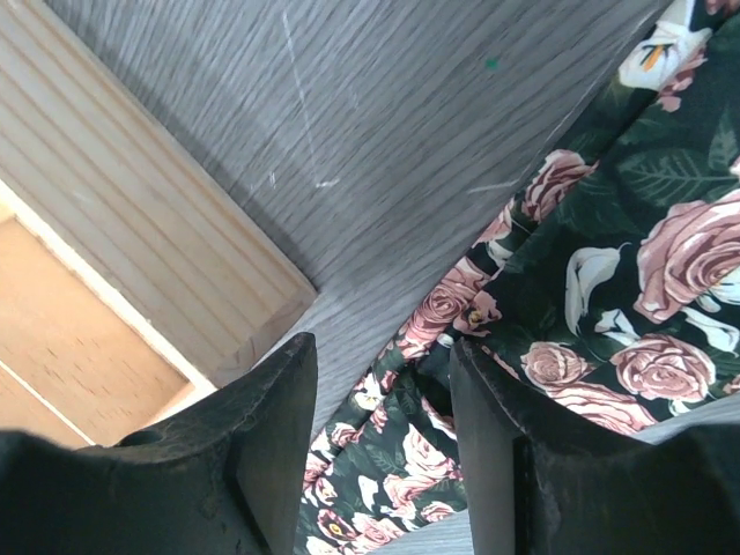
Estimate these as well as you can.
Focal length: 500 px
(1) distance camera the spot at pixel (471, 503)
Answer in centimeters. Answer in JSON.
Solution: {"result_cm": 10.7}
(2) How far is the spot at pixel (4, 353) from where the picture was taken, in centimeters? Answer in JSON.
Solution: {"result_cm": 20.2}
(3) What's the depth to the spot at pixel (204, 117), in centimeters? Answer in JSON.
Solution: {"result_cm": 14.8}
